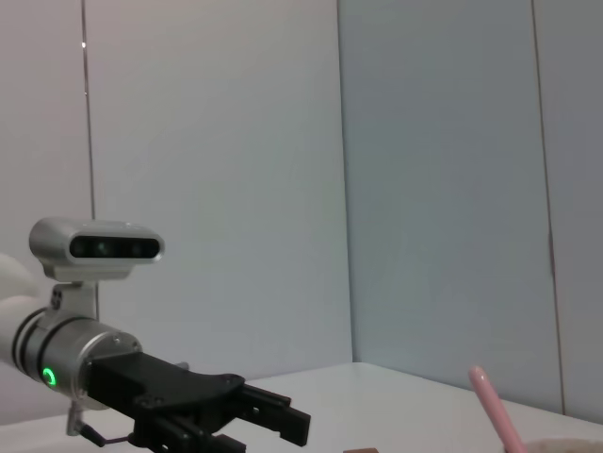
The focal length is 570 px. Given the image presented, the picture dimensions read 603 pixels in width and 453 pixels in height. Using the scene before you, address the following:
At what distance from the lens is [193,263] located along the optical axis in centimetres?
83.7

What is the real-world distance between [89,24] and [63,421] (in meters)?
0.519

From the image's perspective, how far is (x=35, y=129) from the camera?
2.445 ft

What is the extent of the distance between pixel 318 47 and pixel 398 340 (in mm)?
496

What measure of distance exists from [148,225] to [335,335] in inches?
14.02

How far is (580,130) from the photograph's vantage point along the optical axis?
61.8 cm

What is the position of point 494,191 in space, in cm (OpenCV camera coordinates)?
(23.3, -4.6, 71.7)

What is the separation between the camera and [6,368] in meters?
0.717

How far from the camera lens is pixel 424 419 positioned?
645 mm

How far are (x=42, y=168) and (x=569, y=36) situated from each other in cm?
65.3

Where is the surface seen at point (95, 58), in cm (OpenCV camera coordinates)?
(-29.0, -23.1, 78.6)

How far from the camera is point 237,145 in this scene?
0.879 meters

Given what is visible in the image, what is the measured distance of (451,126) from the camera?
0.772 m

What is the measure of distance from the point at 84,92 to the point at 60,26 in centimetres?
9.0

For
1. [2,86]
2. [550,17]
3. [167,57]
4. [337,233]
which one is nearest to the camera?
[550,17]

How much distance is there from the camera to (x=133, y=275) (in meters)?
0.795

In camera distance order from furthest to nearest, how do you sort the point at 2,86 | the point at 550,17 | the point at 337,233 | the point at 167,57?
the point at 337,233 > the point at 167,57 > the point at 2,86 > the point at 550,17

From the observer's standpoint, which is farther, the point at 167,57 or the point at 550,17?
the point at 167,57

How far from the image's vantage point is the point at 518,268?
69.3 cm

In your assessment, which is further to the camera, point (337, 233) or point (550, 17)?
point (337, 233)

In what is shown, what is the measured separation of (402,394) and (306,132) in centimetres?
43.8

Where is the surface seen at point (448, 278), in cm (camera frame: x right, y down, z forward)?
(19.4, 7.0, 78.7)
